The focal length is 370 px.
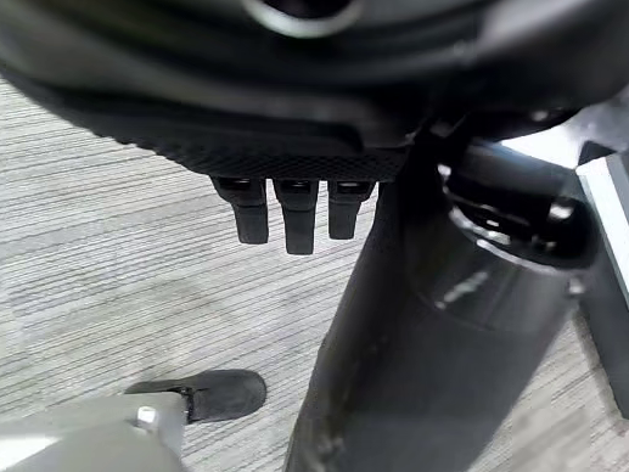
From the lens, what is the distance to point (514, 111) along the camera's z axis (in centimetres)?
5.3

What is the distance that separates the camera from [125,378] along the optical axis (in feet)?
1.738

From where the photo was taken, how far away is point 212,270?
1.901ft

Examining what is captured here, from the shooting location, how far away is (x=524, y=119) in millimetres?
54

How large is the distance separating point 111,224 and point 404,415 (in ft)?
1.884

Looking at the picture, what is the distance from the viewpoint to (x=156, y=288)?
0.555m

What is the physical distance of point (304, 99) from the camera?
2.12 inches

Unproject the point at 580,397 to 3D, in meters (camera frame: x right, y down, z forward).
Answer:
(0.572, 0.346, 0.761)

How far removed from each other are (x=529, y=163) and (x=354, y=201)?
3.60 inches

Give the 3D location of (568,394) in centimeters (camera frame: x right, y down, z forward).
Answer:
(53.9, 33.7, 75.2)

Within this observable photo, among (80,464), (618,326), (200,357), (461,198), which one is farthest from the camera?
(618,326)

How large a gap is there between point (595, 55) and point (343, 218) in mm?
129

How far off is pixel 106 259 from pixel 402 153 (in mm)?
567

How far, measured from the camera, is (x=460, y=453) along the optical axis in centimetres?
6.3

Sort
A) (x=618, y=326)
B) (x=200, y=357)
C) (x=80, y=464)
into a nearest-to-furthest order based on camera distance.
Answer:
(x=80, y=464), (x=200, y=357), (x=618, y=326)

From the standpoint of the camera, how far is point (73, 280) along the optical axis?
1.729 ft

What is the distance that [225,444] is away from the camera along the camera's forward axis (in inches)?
21.89

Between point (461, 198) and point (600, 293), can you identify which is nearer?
point (461, 198)

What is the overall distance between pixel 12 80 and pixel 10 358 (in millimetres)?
585

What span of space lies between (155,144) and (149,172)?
21.74 inches

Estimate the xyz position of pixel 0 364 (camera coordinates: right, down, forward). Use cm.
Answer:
(-40.0, 16.5, 49.3)

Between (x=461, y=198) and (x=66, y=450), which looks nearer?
(x=461, y=198)

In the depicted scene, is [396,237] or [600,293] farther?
[600,293]
